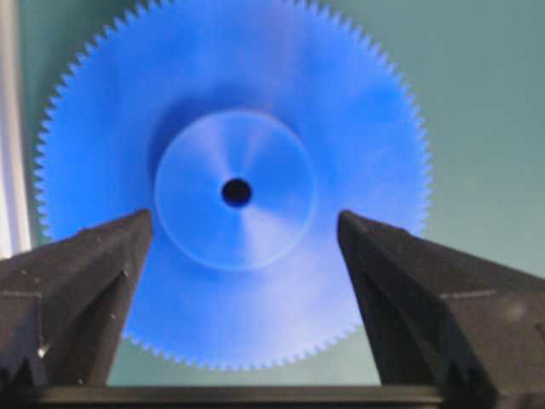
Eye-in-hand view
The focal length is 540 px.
**Question:** Does the large gear at (236, 191) sit beyond the 20 inches mark from the camera?
**Answer:** no

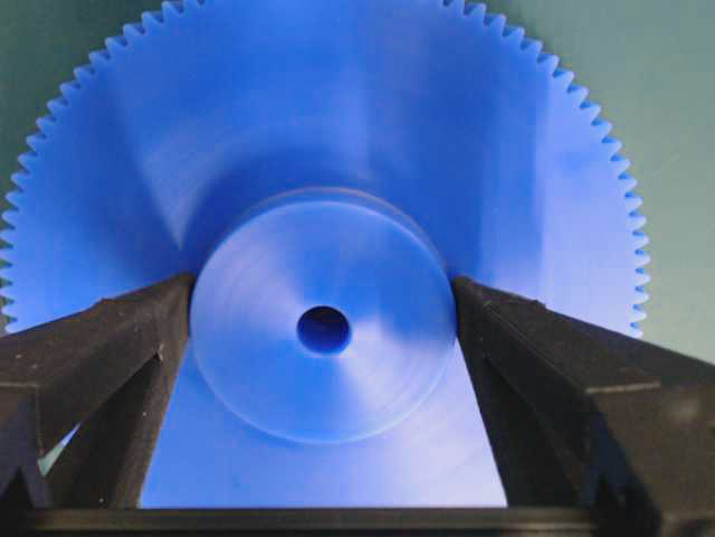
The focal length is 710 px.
**Question:** Does the toothed bright-blue plastic gear at (325, 247) sit beyond the 3 inches mark from the camera?
**Answer:** yes

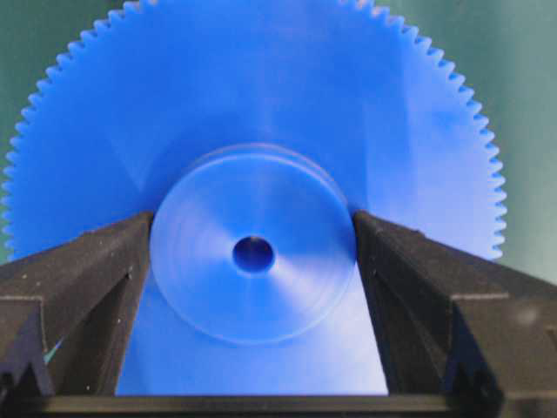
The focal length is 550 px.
**Question:** Does the surface at (421, 20) sit beyond the 20 inches mark from the camera?
**Answer:** no

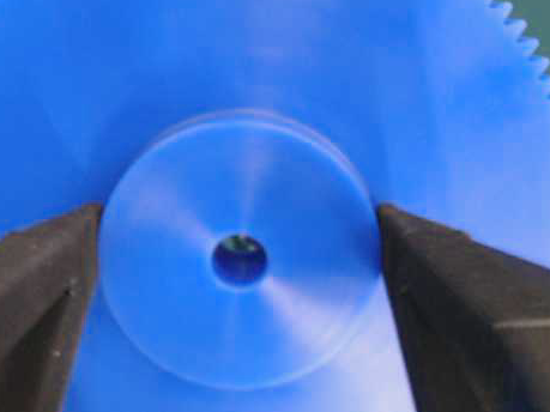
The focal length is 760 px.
**Question:** Does the surface at (400, 323) sit beyond the 14 inches mark from the camera?
**Answer:** no

